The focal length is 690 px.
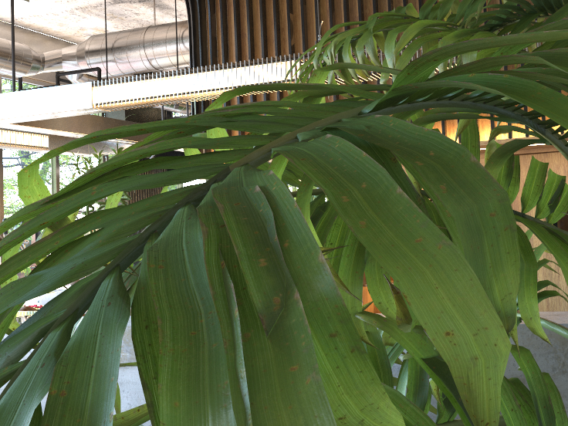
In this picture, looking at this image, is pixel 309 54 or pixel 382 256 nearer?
pixel 382 256

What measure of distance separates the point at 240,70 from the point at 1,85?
6834mm

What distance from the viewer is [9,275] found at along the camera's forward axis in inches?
19.0

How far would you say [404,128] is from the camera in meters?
0.44

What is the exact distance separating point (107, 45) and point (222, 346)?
28.1 feet

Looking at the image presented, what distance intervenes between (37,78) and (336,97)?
21.9ft

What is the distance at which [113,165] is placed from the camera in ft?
1.83

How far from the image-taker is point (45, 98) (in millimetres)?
4050

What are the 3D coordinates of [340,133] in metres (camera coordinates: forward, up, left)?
(0.47, 0.05, -0.04)

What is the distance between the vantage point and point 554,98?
42 centimetres

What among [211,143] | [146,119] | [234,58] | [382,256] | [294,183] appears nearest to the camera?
[382,256]

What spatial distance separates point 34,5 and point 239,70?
20.2 feet

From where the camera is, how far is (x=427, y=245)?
0.32m

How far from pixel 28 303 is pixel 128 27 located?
5.16 meters

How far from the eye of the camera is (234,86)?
354 cm

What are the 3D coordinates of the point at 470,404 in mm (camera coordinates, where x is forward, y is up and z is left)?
(303, -86, -83)

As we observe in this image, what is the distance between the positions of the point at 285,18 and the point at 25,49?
4.78 metres

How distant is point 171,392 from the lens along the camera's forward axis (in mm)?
283

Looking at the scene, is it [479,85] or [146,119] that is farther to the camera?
[146,119]

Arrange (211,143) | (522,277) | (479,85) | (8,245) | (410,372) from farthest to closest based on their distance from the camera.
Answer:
(410,372)
(522,277)
(211,143)
(8,245)
(479,85)

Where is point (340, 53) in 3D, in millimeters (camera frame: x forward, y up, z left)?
(2245, 528, -186)

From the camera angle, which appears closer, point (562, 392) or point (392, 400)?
point (392, 400)

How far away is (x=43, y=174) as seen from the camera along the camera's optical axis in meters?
10.0
